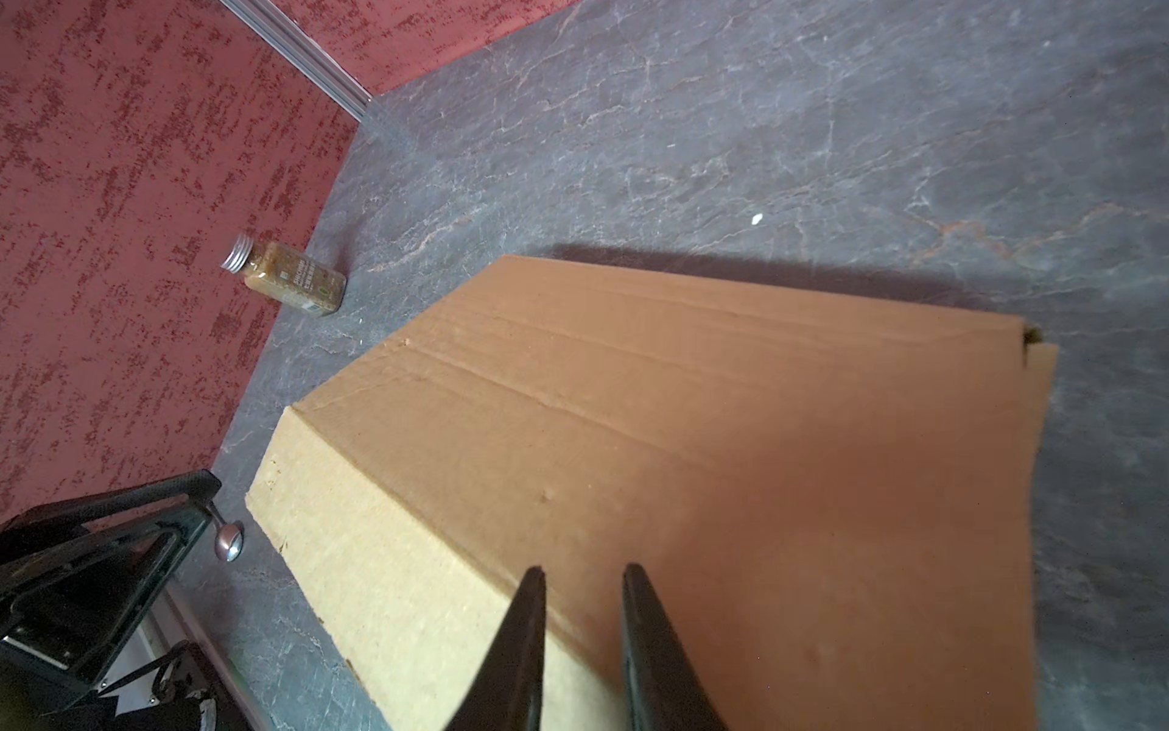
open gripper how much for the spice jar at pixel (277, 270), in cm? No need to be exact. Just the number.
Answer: 6
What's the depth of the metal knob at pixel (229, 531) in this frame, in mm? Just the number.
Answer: 467
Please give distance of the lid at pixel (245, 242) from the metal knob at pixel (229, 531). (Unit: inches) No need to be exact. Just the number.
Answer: 12
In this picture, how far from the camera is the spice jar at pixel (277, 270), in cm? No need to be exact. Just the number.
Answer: 46
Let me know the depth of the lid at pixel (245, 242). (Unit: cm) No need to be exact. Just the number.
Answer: 44
